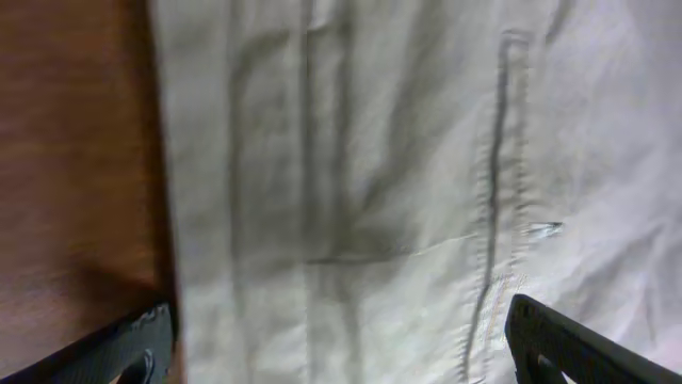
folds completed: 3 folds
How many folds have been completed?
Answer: 3 folds have been completed.
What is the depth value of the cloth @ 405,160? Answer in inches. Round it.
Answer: 5 inches
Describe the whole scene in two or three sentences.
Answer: A pale, wrinkled piece of fabric with stitched seams and a zipper-like line lies over a brown surface that looks like wood. Two dark gripper fingers show at the lower corners of the view.
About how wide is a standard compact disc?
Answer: About 12 centimetres
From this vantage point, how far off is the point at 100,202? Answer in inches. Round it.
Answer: 4 inches
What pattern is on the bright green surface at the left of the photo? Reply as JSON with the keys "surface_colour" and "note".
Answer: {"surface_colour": "brown", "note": "The surface at the left is brown, not bright green, and looks like wood."}
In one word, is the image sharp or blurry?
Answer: Blurry
